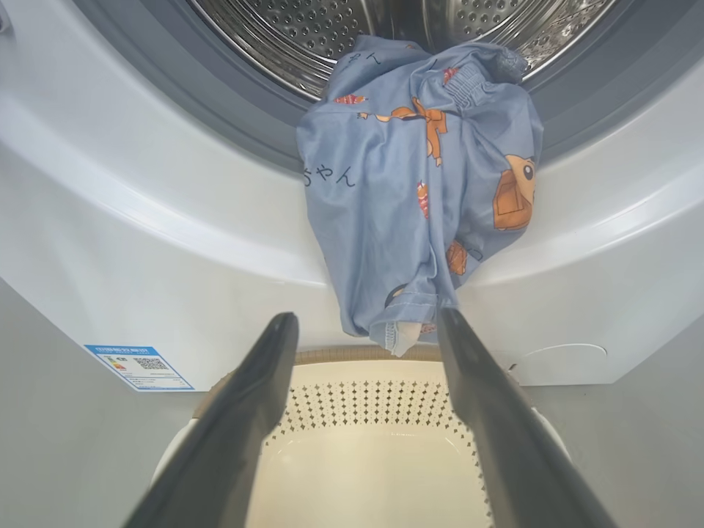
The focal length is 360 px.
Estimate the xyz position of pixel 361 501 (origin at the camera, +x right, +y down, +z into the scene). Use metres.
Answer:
(0.010, 0.247, 0.377)

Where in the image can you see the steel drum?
[320,30]

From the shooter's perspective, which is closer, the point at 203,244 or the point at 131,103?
the point at 131,103

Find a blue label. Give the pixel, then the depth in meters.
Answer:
(138, 367), 0.409 meters

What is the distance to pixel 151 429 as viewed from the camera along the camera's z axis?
0.45 metres

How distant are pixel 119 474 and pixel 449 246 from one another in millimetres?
453

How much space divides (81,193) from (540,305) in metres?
0.33

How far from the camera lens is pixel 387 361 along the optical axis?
0.34m

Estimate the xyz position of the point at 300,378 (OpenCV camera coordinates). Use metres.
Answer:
(-0.050, 0.111, 0.358)

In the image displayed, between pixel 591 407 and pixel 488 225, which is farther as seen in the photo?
pixel 591 407

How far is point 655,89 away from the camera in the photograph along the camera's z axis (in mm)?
170

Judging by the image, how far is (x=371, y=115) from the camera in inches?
8.22

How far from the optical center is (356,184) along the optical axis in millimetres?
204

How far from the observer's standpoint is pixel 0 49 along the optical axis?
6.89 inches

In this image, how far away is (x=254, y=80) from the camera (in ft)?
0.80

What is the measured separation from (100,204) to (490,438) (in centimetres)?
25.0

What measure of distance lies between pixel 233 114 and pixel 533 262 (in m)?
0.22

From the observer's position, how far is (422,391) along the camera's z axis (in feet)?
1.24

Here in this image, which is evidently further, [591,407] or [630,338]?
[591,407]
